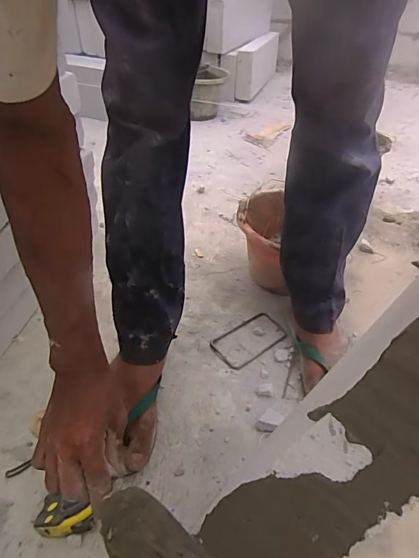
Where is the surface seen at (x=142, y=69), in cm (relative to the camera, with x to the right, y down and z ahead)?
(-7.4, -23.0, 43.5)

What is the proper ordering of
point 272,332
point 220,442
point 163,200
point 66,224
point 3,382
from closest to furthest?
point 66,224 < point 163,200 < point 220,442 < point 3,382 < point 272,332

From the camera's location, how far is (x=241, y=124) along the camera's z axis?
5.467 ft

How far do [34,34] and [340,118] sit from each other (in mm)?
362

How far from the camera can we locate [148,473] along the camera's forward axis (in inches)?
22.73

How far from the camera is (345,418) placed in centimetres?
24.3

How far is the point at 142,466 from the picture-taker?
1.880 ft

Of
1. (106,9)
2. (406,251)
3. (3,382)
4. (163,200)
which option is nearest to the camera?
(106,9)

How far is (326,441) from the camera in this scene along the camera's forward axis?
0.840 feet

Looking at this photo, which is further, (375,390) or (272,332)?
(272,332)

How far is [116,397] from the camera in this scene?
43.6 centimetres

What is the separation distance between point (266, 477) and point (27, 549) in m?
0.41

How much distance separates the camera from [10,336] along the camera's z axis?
743 mm

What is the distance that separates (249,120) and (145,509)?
1.60 m

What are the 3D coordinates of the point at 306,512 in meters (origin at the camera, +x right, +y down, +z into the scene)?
(0.068, 0.163, 0.277)

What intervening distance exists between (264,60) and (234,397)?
1.97m

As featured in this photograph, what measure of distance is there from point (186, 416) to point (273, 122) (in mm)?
1402

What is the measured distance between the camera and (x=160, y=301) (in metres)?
0.62

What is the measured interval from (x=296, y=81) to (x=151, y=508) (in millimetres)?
518

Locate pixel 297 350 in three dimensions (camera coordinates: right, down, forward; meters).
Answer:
(0.166, 0.135, 0.750)

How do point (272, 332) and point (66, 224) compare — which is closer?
point (66, 224)

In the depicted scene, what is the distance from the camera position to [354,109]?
475 mm

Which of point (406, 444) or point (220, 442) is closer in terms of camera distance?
point (406, 444)
